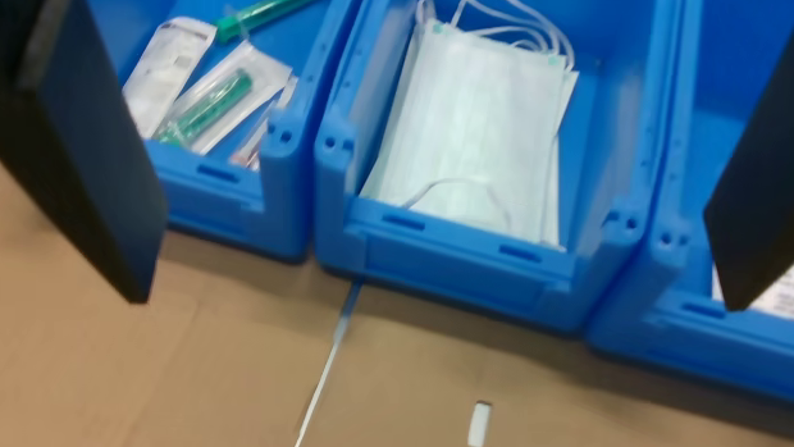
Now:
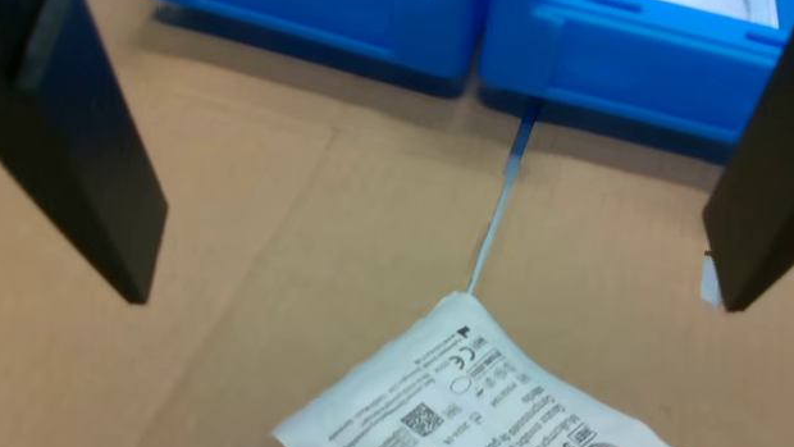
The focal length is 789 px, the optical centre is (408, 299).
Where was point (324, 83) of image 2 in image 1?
[193, 256]
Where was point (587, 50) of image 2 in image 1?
[390, 250]
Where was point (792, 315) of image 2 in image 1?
out of view
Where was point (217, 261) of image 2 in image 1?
[100, 432]
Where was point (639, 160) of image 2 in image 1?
[439, 319]
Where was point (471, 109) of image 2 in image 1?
[313, 274]
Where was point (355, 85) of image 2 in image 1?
[219, 256]
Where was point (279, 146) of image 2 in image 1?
[154, 320]
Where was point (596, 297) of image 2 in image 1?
[391, 446]
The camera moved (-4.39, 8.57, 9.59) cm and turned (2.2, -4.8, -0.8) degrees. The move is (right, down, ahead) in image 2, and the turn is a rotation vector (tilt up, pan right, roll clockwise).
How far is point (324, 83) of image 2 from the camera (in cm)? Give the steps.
Match in image 1: (193, 256)
Lens distortion: small
Without the rotation = (193, 256) rotated by (-2.2, 4.8, 0.8) degrees = (263, 284)
Parallax in y = 284 - 83 = 201 px
Pixels from centre = 284 - 299 = -15 px
Depth = (focal length * move down - pixels from centre * move ahead) / parallax = (789 * 8.57 - (-15) * 9.59) / 201 = (6761.73 - (-143.85)) / 201 = 6905.58 / 201 = 34.4 cm
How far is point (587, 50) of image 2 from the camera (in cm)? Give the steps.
Match in image 1: (390, 250)
Lens distortion: small
Without the rotation = (390, 250) rotated by (-2.2, 4.8, 0.8) degrees = (457, 281)
Parallax in y = 281 - 50 = 231 px
Pixels from centre = 281 - 299 = -18 px
Depth = (focal length * move down - pixels from centre * move ahead) / parallax = (789 * 8.57 - (-18) * 9.59) / 231 = (6761.73 - (-172.62)) / 231 = 6934.35 / 231 = 30.0 cm
